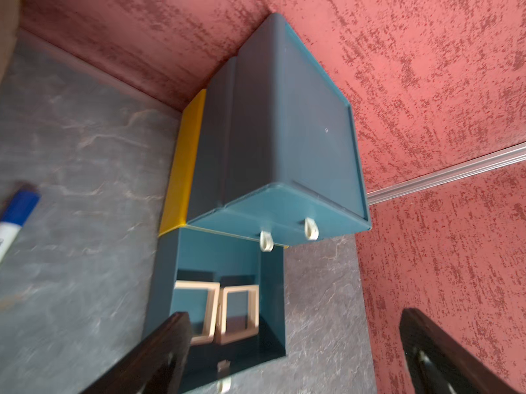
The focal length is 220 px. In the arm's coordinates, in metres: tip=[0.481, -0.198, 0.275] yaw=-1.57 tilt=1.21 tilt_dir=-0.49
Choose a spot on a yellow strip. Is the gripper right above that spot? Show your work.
Yellow strip: at (181, 177)
Going straight down, the gripper lands at: (108, 323)
Gap right in the picture ≈ 0.012 m
Gap up in the picture ≈ 0.159 m
Picture right, in the arm's axes = (cos(yaw), sin(yaw)) = (cos(-1.57), sin(-1.57)) = (0.001, -1.000)
Picture up, in the arm's axes = (-sin(yaw), cos(yaw)) = (1.000, 0.001)
Move = gap right · picture right + gap up · picture up = 0.012 · (0.001, -1.000) + 0.159 · (1.000, 0.001) = (0.159, -0.012) m
Goal = tip + move = (0.481, -0.198) + (0.159, -0.012) = (0.640, -0.210) m
Distance to move = √(0.159² + (-0.012)²) = 0.159 m
Lined up (within 0.02 m)? 0.159 ≥ 0.02, so no
